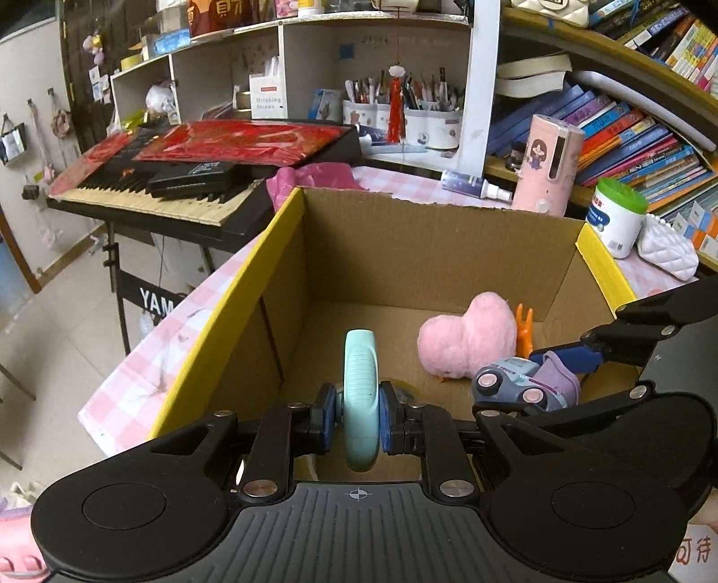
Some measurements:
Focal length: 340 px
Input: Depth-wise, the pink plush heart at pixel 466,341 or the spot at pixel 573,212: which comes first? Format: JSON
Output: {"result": "pink plush heart at pixel 466,341"}
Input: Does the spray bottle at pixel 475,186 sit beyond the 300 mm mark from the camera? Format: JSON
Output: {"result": true}
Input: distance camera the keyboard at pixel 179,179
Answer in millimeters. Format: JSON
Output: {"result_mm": 451}
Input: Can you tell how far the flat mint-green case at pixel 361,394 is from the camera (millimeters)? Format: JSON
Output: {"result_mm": 129}
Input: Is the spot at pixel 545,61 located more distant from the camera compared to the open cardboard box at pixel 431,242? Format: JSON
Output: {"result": true}
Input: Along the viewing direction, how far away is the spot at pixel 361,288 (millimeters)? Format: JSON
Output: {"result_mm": 301}
